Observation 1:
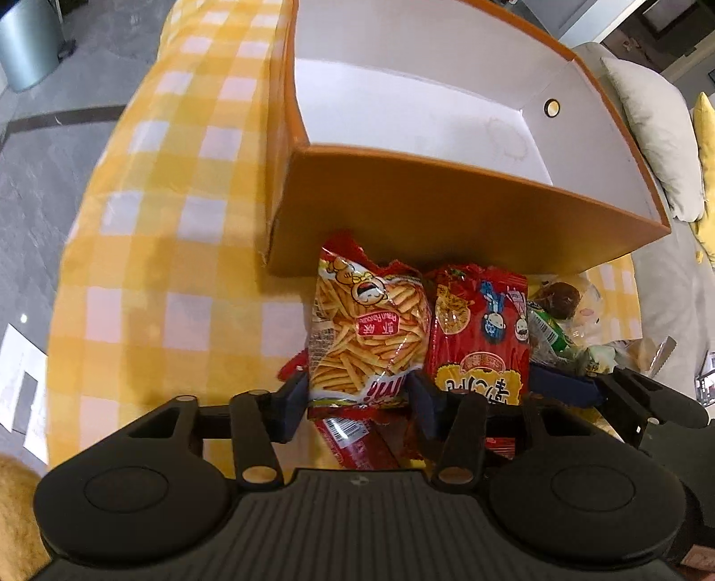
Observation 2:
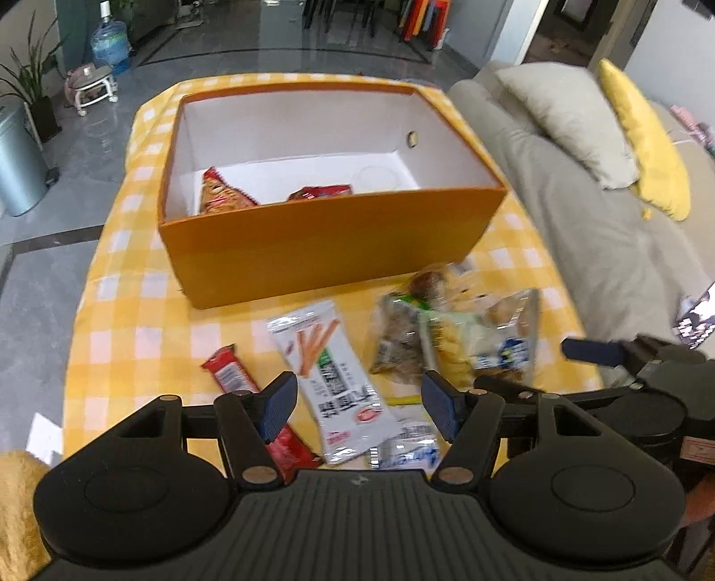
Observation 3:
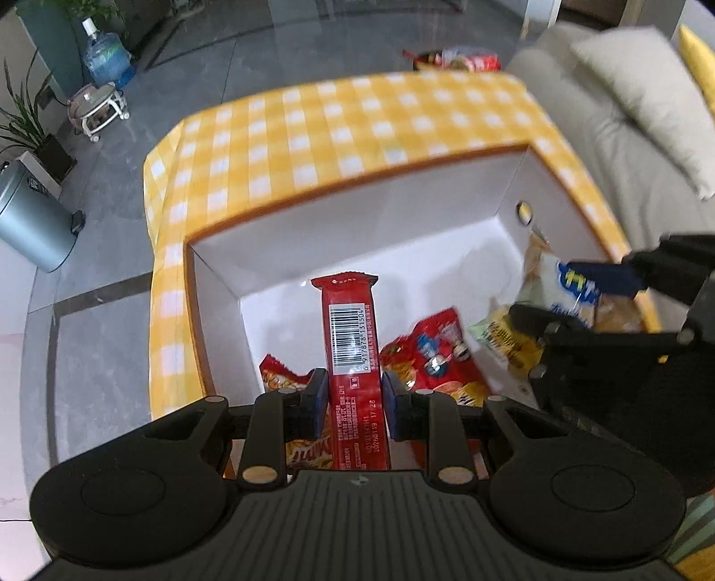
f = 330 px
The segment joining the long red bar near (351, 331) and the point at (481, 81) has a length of 54.2 cm.
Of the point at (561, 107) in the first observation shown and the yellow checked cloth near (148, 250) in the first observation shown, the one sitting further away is the point at (561, 107) in the first observation shown.
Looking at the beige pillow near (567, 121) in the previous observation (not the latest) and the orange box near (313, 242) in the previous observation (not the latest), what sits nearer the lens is the orange box.
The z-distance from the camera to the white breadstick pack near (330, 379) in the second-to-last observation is 26.7 cm.
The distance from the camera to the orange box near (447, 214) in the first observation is 13.6 cm.
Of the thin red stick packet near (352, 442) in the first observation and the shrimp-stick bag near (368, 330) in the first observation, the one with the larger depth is the thin red stick packet.
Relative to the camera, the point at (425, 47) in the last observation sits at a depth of 126.2 cm.
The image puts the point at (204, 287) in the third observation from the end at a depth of 17.6 cm.
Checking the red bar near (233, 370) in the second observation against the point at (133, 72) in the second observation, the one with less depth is the red bar near (233, 370) in the second observation.
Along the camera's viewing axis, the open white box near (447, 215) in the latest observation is 31.0 cm out.
